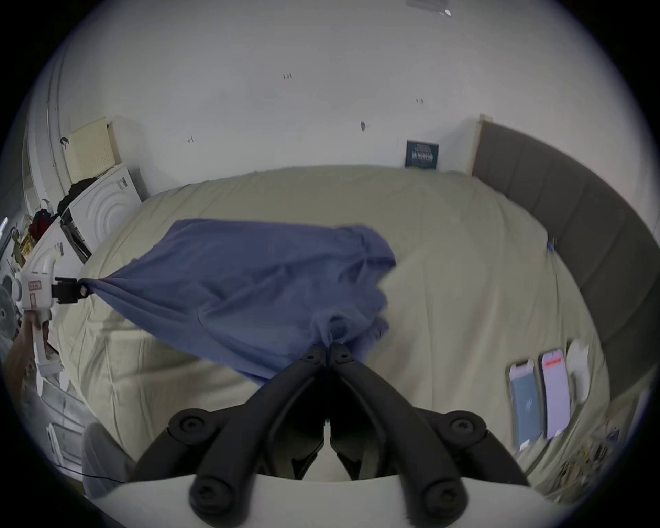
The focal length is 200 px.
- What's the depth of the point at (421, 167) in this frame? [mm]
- About 876 mm.
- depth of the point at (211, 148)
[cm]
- About 84.7 cm.
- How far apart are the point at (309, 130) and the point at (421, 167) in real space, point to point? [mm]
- About 604 mm.
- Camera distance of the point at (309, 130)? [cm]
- About 79.7 cm.
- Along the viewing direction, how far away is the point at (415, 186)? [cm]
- About 60.6 cm.
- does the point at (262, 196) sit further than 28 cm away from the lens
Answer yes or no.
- Yes.
